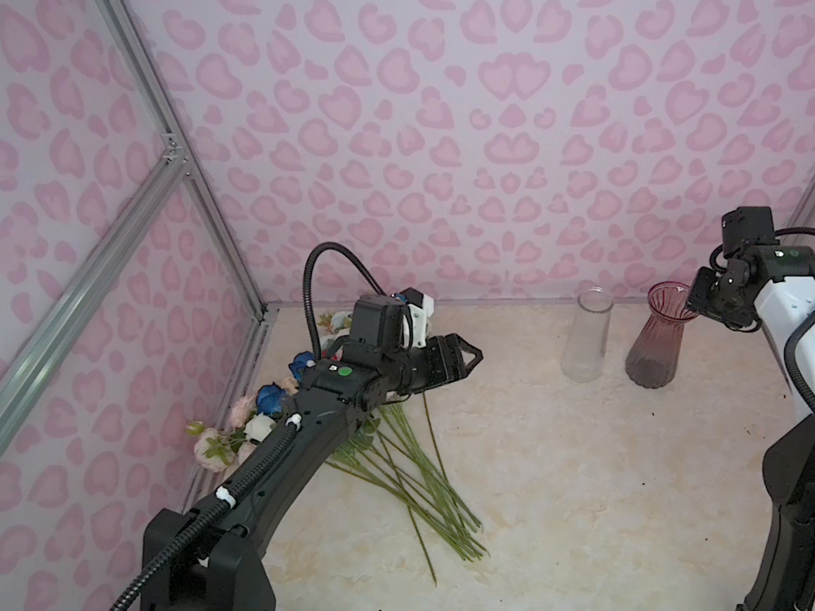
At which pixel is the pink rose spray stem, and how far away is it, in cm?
(387, 453), 96.7 cm
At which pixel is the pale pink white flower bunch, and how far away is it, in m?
(239, 444), 0.953 m
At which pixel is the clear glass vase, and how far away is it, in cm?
(582, 357), 109.1 cm
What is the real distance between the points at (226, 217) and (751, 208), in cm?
96.4
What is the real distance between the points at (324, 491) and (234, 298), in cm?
52.4
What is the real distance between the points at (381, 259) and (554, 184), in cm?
41.2
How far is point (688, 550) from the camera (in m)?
0.875
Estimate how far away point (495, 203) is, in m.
1.074
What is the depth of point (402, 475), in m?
0.937
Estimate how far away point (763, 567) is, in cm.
64.7
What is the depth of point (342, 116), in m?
0.937
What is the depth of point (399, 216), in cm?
109.3
